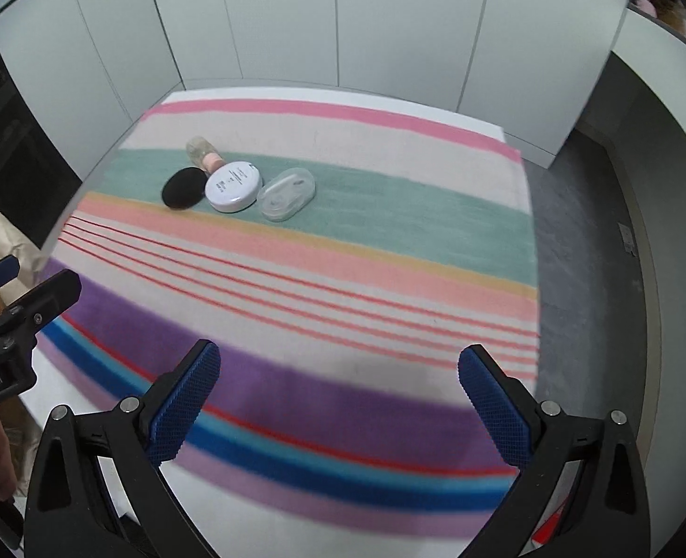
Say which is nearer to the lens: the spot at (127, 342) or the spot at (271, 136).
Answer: the spot at (127, 342)
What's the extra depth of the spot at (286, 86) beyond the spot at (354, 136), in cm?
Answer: 72.7 centimeters
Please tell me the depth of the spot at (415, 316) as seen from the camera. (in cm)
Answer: 21.4 centimeters
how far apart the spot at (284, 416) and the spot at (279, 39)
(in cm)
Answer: 120.4 centimeters
